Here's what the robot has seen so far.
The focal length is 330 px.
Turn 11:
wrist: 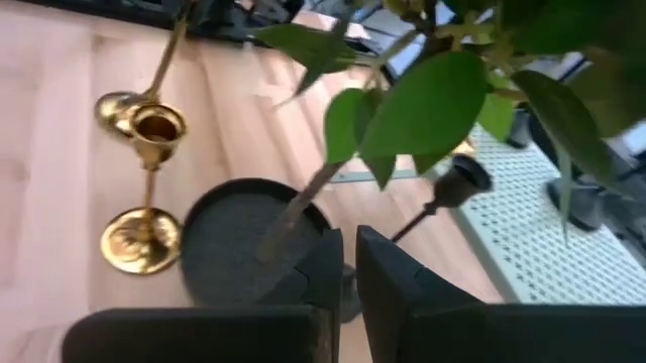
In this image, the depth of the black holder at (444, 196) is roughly 8.8 in.
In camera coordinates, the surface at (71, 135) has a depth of 13.1 in.
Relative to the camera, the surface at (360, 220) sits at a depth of 17.0 in.
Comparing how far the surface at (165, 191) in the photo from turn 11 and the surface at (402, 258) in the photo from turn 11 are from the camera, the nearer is the surface at (402, 258) in the photo from turn 11.
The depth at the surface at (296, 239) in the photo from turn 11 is 10.6 in.
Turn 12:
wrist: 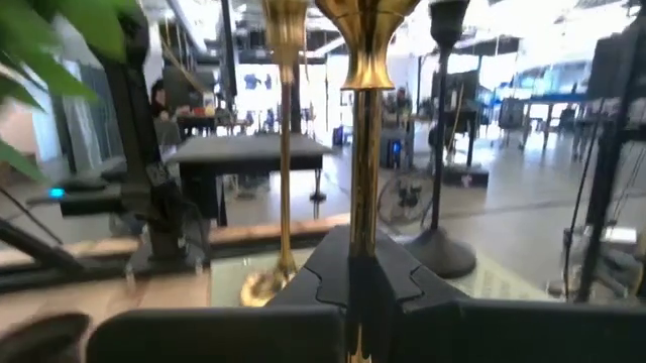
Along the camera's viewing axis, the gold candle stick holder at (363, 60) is 2.9 in out.
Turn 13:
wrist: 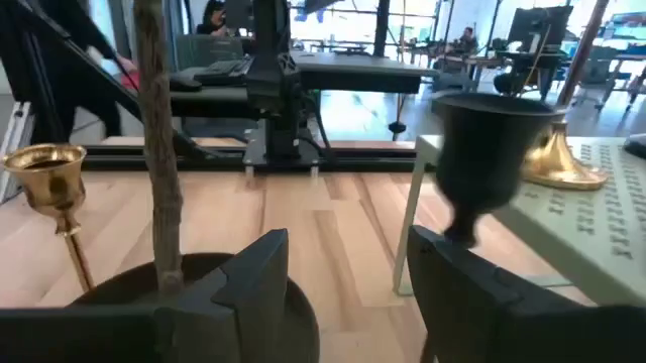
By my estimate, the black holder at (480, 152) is 3.5 in from the camera.
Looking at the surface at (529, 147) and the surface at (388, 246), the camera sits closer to the surface at (529, 147).
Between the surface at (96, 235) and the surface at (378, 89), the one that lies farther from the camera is the surface at (378, 89).
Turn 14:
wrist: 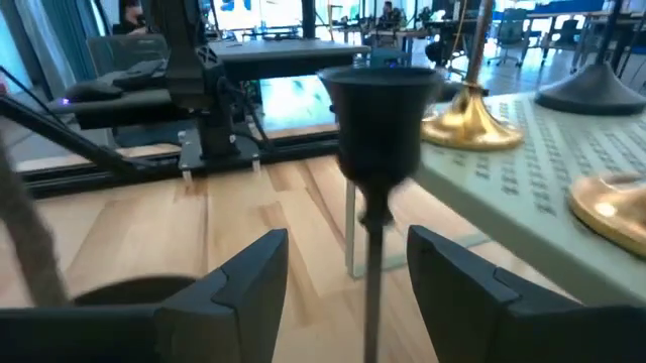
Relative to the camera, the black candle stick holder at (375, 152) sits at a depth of 3.3 in.
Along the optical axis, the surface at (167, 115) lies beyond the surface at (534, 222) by 25.8 in.
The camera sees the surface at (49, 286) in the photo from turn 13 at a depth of 11.6 in.
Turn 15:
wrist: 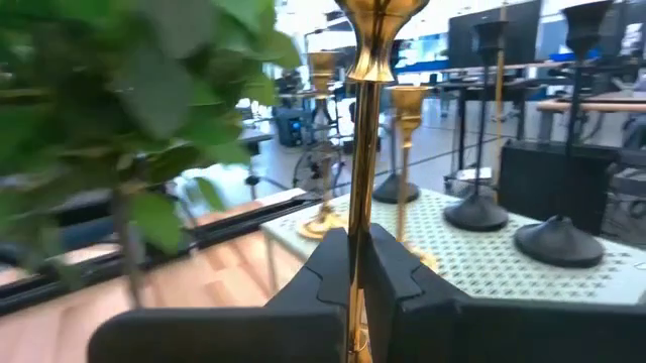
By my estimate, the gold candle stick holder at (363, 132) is 3.5 in from the camera.
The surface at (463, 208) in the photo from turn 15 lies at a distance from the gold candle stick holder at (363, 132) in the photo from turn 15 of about 12.6 in.
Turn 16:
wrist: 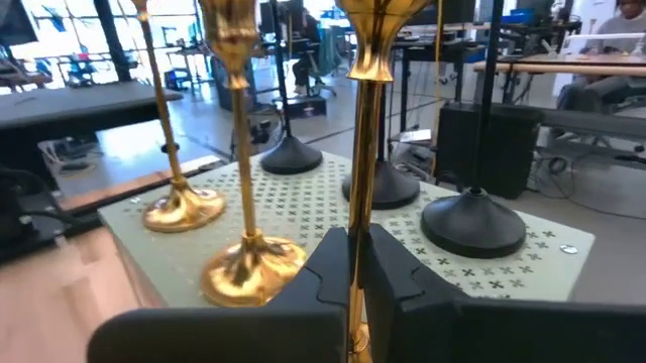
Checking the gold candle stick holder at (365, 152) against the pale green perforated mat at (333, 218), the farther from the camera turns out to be the pale green perforated mat.
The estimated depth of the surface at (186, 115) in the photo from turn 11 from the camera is 16.3 in.
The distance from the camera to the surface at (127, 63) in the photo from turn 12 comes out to 17.9 in.
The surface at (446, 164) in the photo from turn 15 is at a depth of 145.5 in.
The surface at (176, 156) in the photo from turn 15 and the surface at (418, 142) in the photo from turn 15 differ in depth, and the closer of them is the surface at (176, 156) in the photo from turn 15.
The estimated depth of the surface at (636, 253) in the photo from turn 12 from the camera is 75.3 in.
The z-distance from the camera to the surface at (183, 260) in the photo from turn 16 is 8.7 in.
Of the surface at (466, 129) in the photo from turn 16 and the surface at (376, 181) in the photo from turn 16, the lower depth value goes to the surface at (376, 181) in the photo from turn 16.
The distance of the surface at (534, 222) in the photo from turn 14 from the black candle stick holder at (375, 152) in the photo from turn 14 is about 2.9 in.
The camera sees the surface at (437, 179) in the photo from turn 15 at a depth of 129.5 in.
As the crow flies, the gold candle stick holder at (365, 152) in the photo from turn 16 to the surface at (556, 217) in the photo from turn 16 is 90.8 in.
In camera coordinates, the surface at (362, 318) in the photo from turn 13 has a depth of 11.0 in.
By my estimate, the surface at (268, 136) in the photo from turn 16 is 111.2 in from the camera.
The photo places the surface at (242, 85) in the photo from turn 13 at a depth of 35.5 in.
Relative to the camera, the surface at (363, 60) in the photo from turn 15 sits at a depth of 3.3 in.
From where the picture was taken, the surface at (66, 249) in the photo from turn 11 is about 10.7 in away.
